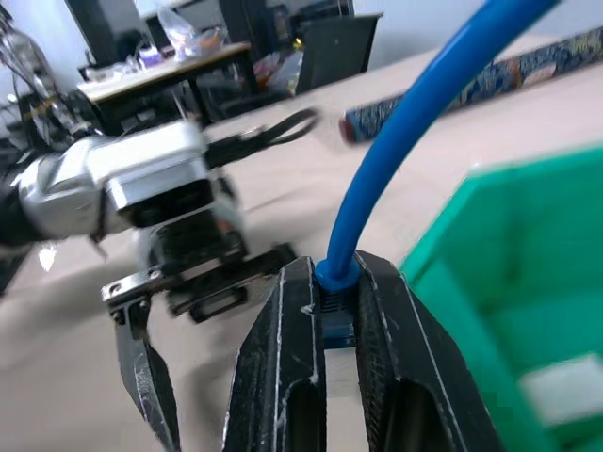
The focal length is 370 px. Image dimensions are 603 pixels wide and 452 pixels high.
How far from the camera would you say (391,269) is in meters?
0.083

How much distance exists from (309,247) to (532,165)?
0.538 ft

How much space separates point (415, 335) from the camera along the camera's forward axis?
0.213ft

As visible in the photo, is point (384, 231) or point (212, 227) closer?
point (212, 227)

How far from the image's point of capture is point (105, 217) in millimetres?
251

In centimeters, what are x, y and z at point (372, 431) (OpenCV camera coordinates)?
(1.4, 3.7, 6.6)

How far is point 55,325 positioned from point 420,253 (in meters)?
0.277

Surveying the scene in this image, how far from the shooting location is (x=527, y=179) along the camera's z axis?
15.1cm

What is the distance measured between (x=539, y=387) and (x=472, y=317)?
0.036 metres

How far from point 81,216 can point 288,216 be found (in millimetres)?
162

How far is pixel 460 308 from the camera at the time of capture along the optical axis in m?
0.148

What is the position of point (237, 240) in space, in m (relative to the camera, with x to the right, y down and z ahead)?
(-0.029, 0.007, 0.185)

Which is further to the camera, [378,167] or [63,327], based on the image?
[63,327]

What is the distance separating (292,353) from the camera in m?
0.062

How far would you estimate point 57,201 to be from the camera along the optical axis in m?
0.233

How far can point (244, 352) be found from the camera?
0.066 meters

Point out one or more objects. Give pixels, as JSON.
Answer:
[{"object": "blue cable", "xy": [415, 133]}]

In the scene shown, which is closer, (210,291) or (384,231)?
(210,291)
